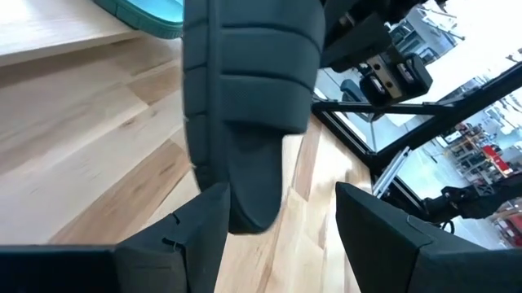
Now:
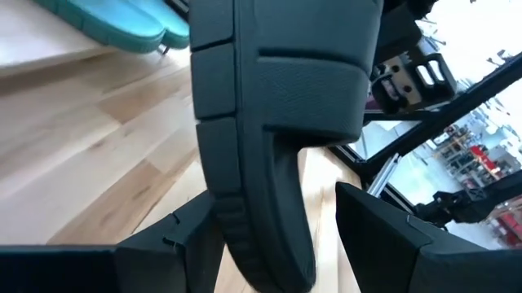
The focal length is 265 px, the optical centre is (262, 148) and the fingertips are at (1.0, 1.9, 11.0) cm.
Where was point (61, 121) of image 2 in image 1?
[98, 99]
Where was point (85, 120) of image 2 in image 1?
[117, 100]
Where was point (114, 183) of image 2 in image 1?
[144, 159]
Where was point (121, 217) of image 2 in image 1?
[150, 190]
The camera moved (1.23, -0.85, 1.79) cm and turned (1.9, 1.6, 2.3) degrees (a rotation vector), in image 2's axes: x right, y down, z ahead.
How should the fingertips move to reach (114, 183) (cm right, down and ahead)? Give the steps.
In image 1: (144, 159)
Lens distortion: small
With the camera's turn undone = (144, 159) rotated by (-1.9, -1.6, -2.3) degrees = (135, 173)
Parallax in x = 135 − 114 = 21 px
Pixels from centre = 135 − 262 = -127 px
Depth = (focal length × move right − pixels from centre × move ahead) ÷ parallax = (265 × 1.23 − (-127) × 1.79) ÷ 21 = (325.95 − (-227.33)) ÷ 21 = 553.28 ÷ 21 = 26.3 cm
Right of the camera ≈ -14.9 cm
Down from the camera ≈ 3.5 cm
Offset = (right, down, depth) − fingertips = (-14.9, 3.5, 26.3) − (1.0, 1.9, 11.0) = (-15.9, 1.6, 15.3) cm
Would the fingertips close on that exact spot? no
